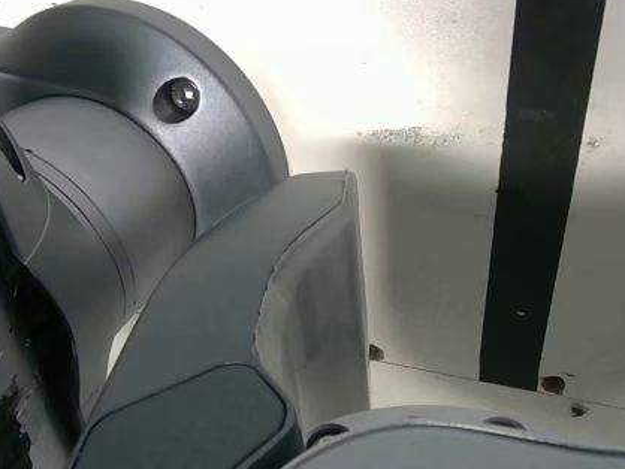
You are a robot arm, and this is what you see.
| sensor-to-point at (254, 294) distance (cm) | 8.5 |
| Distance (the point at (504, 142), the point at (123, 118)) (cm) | 10.5 |
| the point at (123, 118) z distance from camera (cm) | 16.5 |
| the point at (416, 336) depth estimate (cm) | 20.5 |
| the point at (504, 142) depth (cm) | 15.5 |
